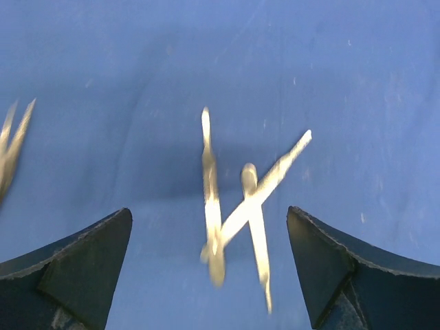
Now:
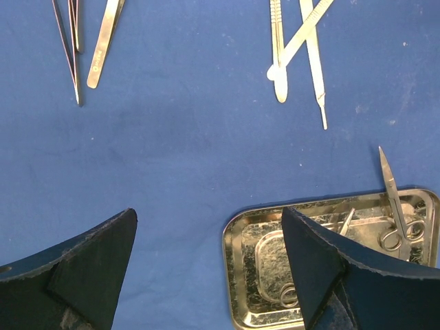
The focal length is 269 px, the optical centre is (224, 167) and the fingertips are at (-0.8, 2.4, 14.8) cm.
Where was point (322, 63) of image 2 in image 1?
[268, 245]
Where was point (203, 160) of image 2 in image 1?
out of view
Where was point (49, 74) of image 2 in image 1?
out of view
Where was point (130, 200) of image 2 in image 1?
out of view
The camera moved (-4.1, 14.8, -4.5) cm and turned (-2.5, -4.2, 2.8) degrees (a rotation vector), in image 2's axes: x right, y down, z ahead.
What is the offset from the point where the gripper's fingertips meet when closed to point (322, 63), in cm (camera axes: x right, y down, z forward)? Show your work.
In image 1: (268, 245)
Lens distortion: small
Without the rotation = (268, 245) rotated by (2.5, 4.2, -2.8) degrees = (291, 231)
Parallax in y = 231 − 63 = 168 px
Pixels from centre = 231 − 167 = 64 px
Depth = (focal length × move down − pixels from centre × move ahead) / parallax = (269 × 14.8 − 64 × (-4.5)) / 168 = (3981.2 − (-288)) / 168 = 4269.2 / 168 = 25.4 cm
Right of the camera = (x − centre x) × depth / focal length = (322 − 224) × 25.4 / 269 = 9.3 cm
Down from the camera = (y − centre y) × depth / focal length = (63 − 167) × 25.4 / 269 = -9.8 cm
Offset = (right, down, depth) − fingertips = (9.3, -9.8, 25.4) − (-0.8, 2.4, 14.8) = (10.1, -12.2, 10.6) cm
Between the fingers? no
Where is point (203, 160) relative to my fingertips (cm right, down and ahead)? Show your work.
In image 1: out of view, so can't triangulate
Depth by eye ≈ 26.6 cm
Right of the camera = (x − centre x) × depth / focal length = (203 − 224) × 26.6 / 269 = -2.1 cm
Down from the camera = (y − centre y) × depth / focal length = (160 − 167) × 26.6 / 269 = -0.7 cm
Offset = (right, down, depth) − fingertips = (-2.1, -0.7, 26.6) − (-0.8, 2.4, 14.8) = (-1.3, -3.1, 11.8) cm
Between the fingers? no
